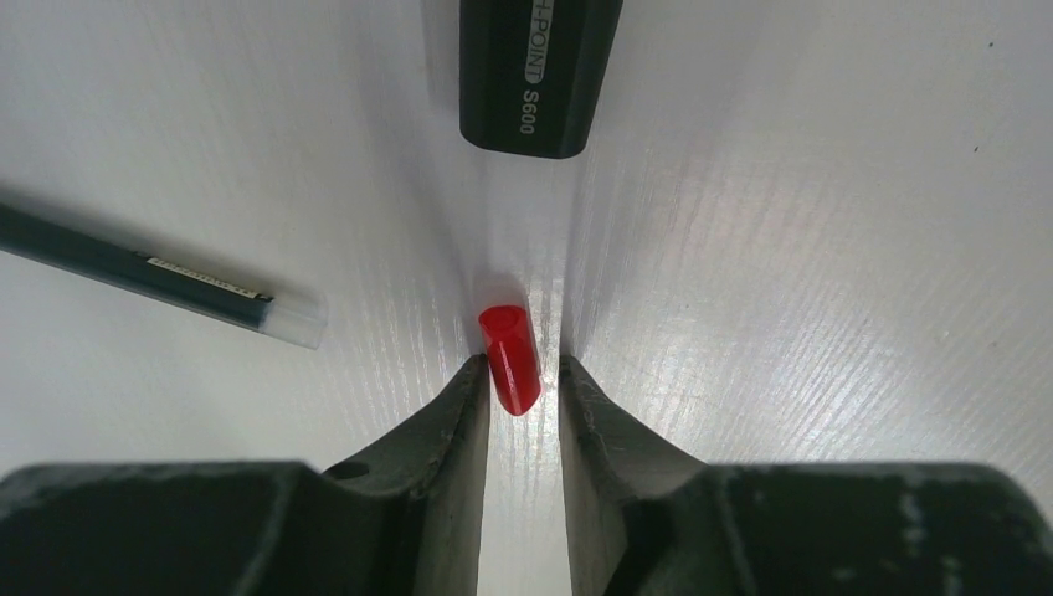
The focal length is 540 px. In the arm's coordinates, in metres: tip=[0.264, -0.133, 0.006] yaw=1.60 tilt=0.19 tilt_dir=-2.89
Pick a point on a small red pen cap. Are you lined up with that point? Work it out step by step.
Small red pen cap: pixel (509, 360)
Going straight down, the gripper lands at: (523, 363)
Offset right in the picture ≈ -0.004 m
Offset up in the picture ≈ 0.009 m
Picture right, in the arm's axes = (cos(yaw), sin(yaw)) = (cos(1.60), sin(1.60)) = (-0.029, 1.000)
Picture up, in the arm's axes = (-sin(yaw), cos(yaw)) = (-1.000, -0.029)
Move = offset right * picture right + offset up * picture up = -0.004 * (-0.029, 1.000) + 0.009 * (-1.000, -0.029) = (-0.009, -0.004) m
New position = tip + move = (0.264, -0.133) + (-0.009, -0.004) = (0.255, -0.137) m
Distance to move = sqrt((-0.009)^2 + (-0.004)^2) = 0.010 m
Lined up (within 0.02 m)? 0.010 < 0.02, so yes
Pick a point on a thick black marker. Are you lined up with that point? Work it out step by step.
Thick black marker: pixel (527, 75)
Going straight down, the gripper lands at: (523, 363)
Offset right in the picture ≈ 0.001 m
Offset up in the picture ≈ 0.082 m
Picture right, in the arm's axes = (cos(yaw), sin(yaw)) = (cos(1.60), sin(1.60)) = (-0.029, 1.000)
Picture up, in the arm's axes = (-sin(yaw), cos(yaw)) = (-1.000, -0.029)
Move = offset right * picture right + offset up * picture up = 0.001 * (-0.029, 1.000) + 0.082 * (-1.000, -0.029) = (-0.082, -0.001) m
New position = tip + move = (0.264, -0.133) + (-0.082, -0.001) = (0.182, -0.134) m
Distance to move = sqrt((-0.082)^2 + (-0.001)^2) = 0.082 m
Lined up (within 0.02 m)? 0.082 >= 0.02, so no
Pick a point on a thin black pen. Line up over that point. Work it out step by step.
Thin black pen: pixel (149, 277)
Going straight down, the gripper lands at: (523, 363)
Offset right in the picture ≈ -0.089 m
Offset up in the picture ≈ 0.033 m
Picture right, in the arm's axes = (cos(yaw), sin(yaw)) = (cos(1.60), sin(1.60)) = (-0.029, 1.000)
Picture up, in the arm's axes = (-sin(yaw), cos(yaw)) = (-1.000, -0.029)
Move = offset right * picture right + offset up * picture up = -0.089 * (-0.029, 1.000) + 0.033 * (-1.000, -0.029) = (-0.030, -0.090) m
New position = tip + move = (0.264, -0.133) + (-0.030, -0.090) = (0.234, -0.223) m
Distance to move = sqrt((-0.030)^2 + (-0.090)^2) = 0.095 m
Lined up to begin with (within 0.02 m)? 0.095 >= 0.02, so no
